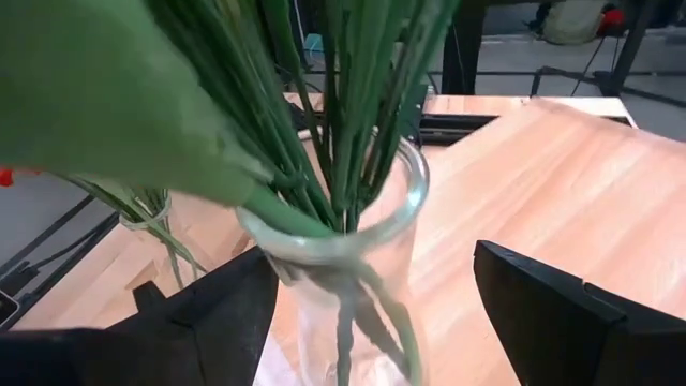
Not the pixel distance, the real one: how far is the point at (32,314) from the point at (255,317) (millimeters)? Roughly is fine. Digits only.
504
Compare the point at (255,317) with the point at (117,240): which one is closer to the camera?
point at (255,317)
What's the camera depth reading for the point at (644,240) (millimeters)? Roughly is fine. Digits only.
223
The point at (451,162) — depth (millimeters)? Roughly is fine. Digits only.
307
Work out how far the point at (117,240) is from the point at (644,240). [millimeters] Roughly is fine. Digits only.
600
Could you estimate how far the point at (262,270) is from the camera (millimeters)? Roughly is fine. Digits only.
88
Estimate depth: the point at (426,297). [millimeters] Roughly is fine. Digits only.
209
